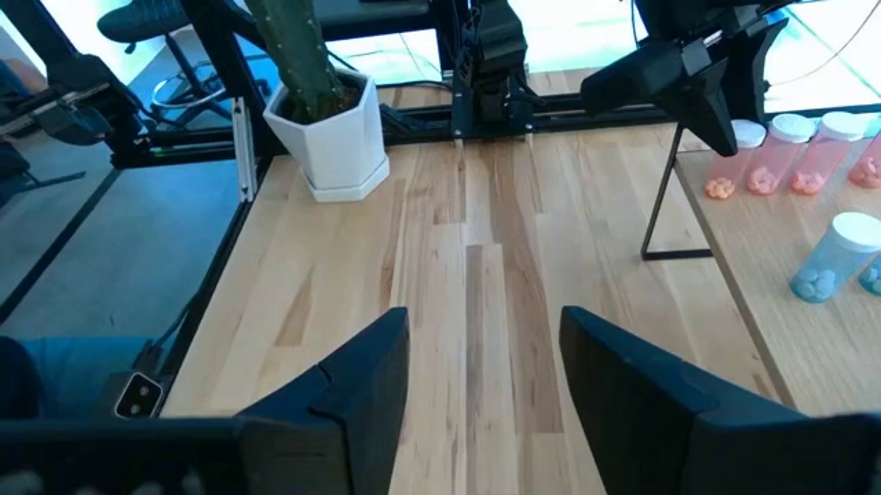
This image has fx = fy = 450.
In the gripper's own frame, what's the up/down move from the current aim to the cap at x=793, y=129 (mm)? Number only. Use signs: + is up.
23
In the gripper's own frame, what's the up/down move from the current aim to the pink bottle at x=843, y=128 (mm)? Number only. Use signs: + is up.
25
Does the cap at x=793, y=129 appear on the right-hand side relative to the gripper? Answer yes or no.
Yes
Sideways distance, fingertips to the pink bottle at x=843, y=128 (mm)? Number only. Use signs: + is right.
268
